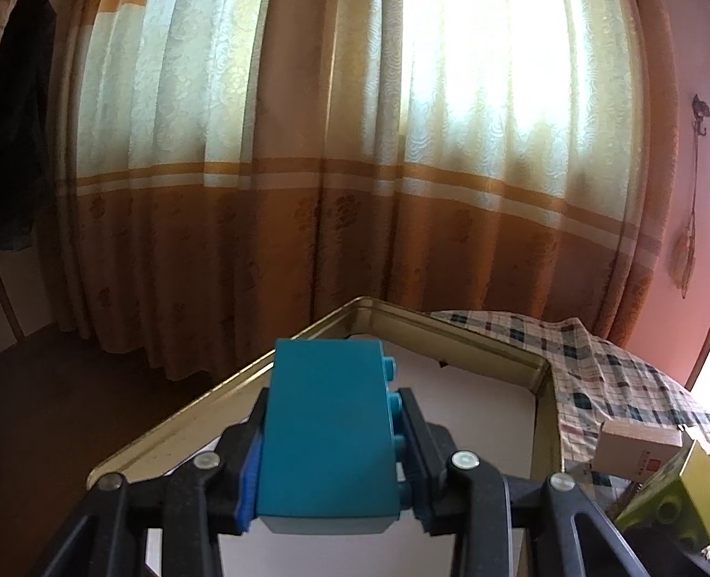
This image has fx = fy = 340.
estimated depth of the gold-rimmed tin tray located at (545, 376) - 25.1 centimeters
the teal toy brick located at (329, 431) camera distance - 8.9 centimeters
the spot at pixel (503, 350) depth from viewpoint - 28.0 centimeters
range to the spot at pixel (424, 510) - 6.7 centimeters
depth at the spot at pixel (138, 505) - 5.5 centimeters
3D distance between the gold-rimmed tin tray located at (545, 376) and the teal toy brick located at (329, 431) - 24.1 centimeters
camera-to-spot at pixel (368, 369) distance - 10.7 centimeters
